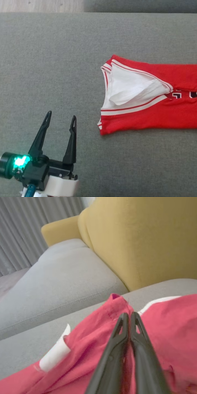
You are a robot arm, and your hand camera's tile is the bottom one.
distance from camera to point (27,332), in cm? 35.8 cm
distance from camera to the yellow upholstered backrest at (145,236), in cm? 40.5 cm
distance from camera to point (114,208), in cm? 45.0 cm
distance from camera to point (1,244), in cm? 331.1 cm
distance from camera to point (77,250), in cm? 129.8 cm
